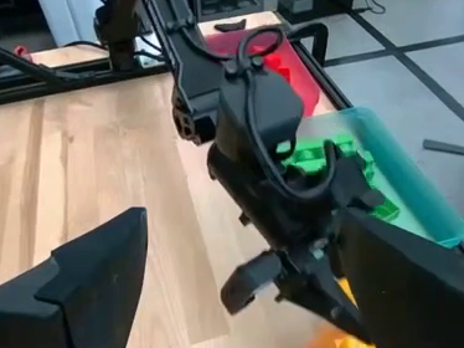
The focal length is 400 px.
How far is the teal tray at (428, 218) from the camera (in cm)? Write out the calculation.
Actual span ≈ 25.9 cm
Edge pixels: (324, 114), (461, 240)
Apparent span = √((461 − 324)² + (240 − 114)²) = 186 px
Depth = focal length × actual span / apparent span = 400 × 25.9 / 186 = 55.7 cm
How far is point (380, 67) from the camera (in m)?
2.221
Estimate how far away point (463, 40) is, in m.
2.370
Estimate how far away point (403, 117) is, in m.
1.922
